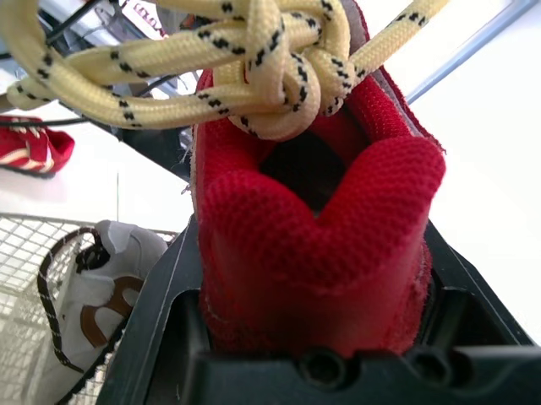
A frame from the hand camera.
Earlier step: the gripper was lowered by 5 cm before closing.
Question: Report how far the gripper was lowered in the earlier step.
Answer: 5 cm

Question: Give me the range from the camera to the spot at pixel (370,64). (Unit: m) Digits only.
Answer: 0.061

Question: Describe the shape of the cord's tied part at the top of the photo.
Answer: a bulky, rounded knot

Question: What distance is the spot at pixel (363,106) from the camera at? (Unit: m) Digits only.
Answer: 0.066

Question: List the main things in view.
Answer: shoes, knotted rope, black gripper, wire mesh

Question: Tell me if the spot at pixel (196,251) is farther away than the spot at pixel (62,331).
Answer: no

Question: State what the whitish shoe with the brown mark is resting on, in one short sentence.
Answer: The whitish shoe is on a white wire mesh.

